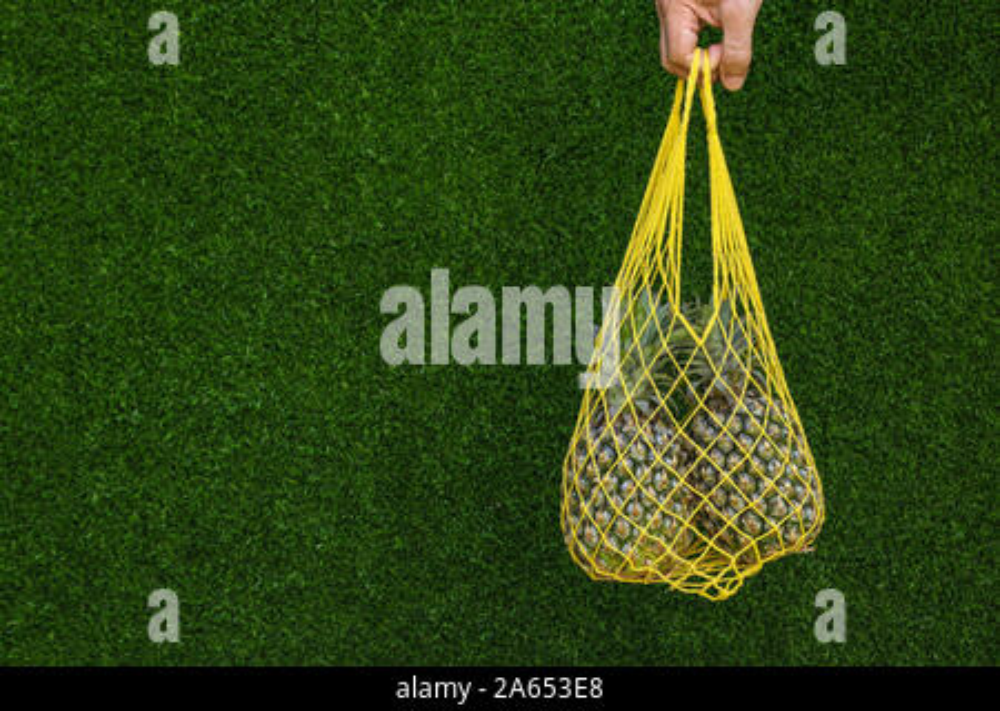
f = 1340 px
Prompt: Let me know whether point (x=245, y=21) is farther from the camera than 2 ft.
Response: yes

Prompt: Guess how far the pineapple at (x=630, y=467) is from the lens. Use feet.
Response: Somewhere near 3.7 ft.

Prompt: What's the camera depth reading for point (x=485, y=498) (feet)?
Response: Depth: 4.6 ft.

Prompt: What distance is point (x=847, y=241) from the camera at (feet)?
Response: Around 4.6 ft.

Prompt: From where this photo was taken, how far away is point (x=92, y=1) (feet)?
Response: Close to 4.5 ft.

